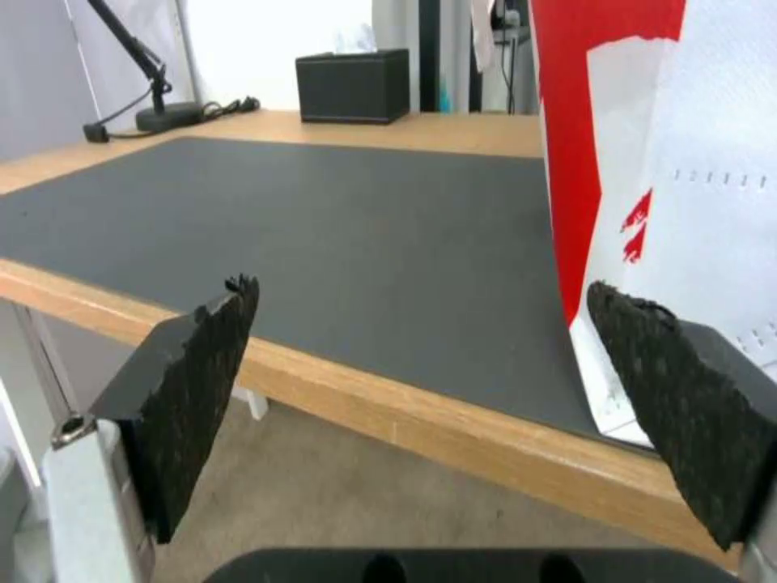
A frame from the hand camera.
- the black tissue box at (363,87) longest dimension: 9 in.
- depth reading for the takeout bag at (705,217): 7 in.
